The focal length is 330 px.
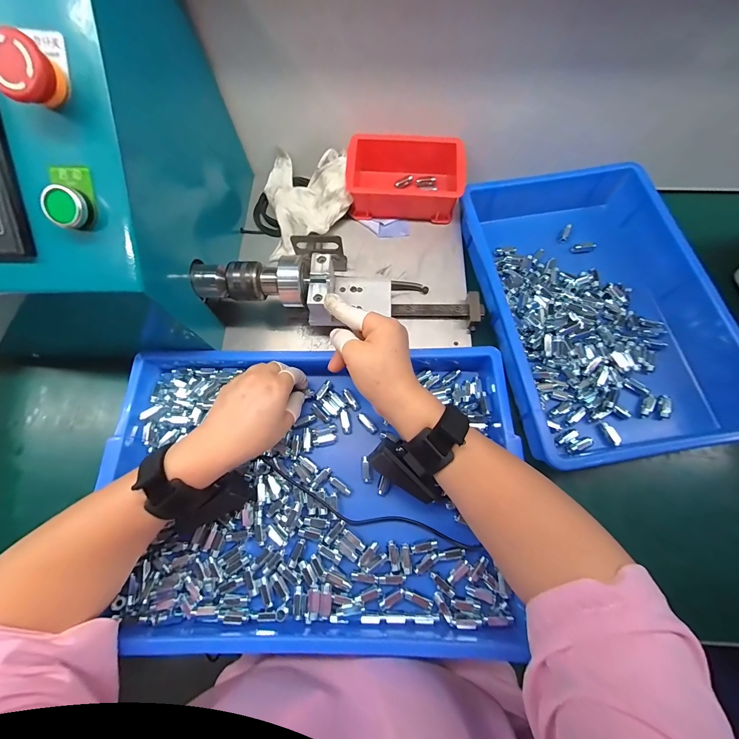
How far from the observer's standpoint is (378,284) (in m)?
0.390

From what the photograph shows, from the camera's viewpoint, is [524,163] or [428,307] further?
[524,163]

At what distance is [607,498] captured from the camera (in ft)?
1.147

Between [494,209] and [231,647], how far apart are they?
592 millimetres

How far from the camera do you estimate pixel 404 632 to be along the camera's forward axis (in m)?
0.309

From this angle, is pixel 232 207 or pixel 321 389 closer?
pixel 321 389

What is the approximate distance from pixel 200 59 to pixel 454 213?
346mm

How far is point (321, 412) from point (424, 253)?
251 millimetres

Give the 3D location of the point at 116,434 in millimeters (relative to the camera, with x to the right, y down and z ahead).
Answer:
(-272, 70, 353)

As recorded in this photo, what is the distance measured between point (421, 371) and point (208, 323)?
269 millimetres

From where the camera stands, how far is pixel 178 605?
12.64 inches

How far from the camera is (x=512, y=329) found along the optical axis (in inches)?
14.36

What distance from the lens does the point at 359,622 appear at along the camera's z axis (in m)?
0.313

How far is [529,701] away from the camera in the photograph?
0.803 ft

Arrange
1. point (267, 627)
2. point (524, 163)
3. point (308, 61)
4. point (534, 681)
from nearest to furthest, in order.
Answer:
1. point (534, 681)
2. point (267, 627)
3. point (308, 61)
4. point (524, 163)

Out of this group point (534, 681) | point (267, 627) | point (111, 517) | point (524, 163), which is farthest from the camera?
point (524, 163)

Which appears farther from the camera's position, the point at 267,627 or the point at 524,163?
the point at 524,163

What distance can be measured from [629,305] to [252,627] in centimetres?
57.5

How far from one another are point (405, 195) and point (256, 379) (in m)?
0.298

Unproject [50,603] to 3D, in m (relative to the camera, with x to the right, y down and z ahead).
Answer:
(-0.247, 0.182, 0.255)

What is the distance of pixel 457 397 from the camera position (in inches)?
15.34

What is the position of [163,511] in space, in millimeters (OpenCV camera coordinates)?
(-172, 118, 273)

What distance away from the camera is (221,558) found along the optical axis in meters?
0.339
